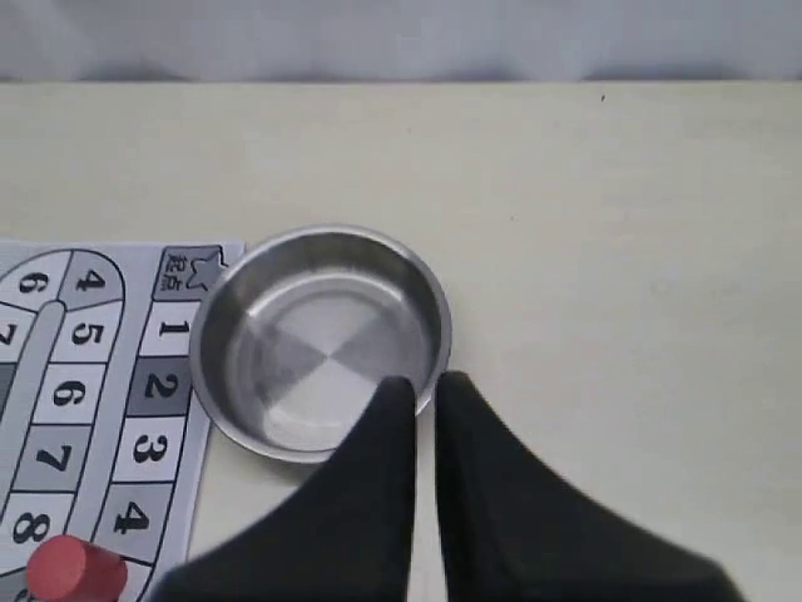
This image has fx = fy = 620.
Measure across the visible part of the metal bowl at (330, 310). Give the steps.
Actual size ≈ 17.7 cm
Opposite edges: (199, 398), (437, 280)
Apparent size = sqrt((437 - 199)^2 + (398 - 280)^2) = 266 px
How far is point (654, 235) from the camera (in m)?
0.504
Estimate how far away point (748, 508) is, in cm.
39.3
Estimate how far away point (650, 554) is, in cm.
5.8
